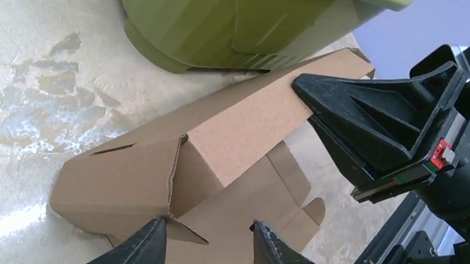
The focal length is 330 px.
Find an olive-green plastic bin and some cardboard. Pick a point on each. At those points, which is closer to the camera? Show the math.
Olive-green plastic bin: at (236, 16), depth ≈ 25.1 cm
Cardboard: at (209, 167), depth ≈ 14.7 cm
Comparison: 14.7 < 25.1
Answer: cardboard
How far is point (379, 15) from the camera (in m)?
0.629
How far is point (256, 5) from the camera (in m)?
0.242
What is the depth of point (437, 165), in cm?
18.0
